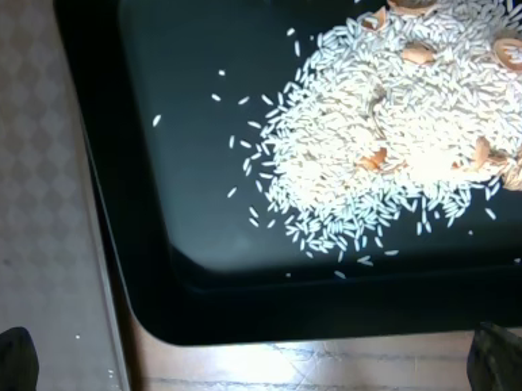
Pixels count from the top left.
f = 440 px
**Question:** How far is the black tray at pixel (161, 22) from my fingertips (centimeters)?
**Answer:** 17.8 cm

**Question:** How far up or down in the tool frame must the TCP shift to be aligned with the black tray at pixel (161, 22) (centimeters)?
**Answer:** up 6.3 cm

